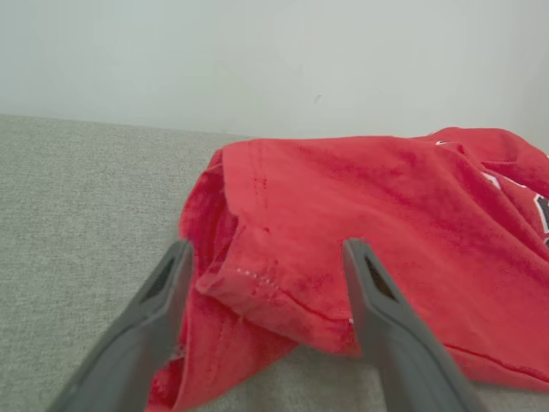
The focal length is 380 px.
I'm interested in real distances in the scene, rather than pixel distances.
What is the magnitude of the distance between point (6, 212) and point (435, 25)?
0.510 m

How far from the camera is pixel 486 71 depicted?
0.541m

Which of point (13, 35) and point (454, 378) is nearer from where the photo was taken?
point (454, 378)

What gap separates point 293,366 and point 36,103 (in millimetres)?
411

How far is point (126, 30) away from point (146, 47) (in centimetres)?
2.5

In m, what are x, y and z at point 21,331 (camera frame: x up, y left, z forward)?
(-0.043, 0.088, 0.121)

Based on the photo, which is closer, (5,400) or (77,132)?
(5,400)

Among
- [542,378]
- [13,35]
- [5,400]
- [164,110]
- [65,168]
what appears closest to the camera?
[5,400]

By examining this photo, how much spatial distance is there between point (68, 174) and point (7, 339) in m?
0.116

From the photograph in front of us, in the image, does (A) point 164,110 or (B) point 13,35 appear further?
(A) point 164,110

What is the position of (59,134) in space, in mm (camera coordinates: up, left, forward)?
(49, 149, 257)

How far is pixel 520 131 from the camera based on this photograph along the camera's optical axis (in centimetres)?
61.5

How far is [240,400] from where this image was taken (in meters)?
0.123

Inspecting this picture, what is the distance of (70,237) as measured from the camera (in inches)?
6.45

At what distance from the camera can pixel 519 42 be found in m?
0.530

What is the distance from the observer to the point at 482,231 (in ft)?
0.661

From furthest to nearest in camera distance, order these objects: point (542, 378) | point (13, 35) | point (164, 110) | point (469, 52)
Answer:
point (469, 52) > point (164, 110) > point (13, 35) > point (542, 378)

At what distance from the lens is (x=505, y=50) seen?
530mm

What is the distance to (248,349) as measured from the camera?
12.4 cm

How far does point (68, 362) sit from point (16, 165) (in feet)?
0.458

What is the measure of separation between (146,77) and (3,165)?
0.250 metres

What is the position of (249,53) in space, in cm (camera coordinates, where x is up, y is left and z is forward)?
(17.3, 2.9, 44.2)

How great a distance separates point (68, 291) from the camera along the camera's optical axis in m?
0.139
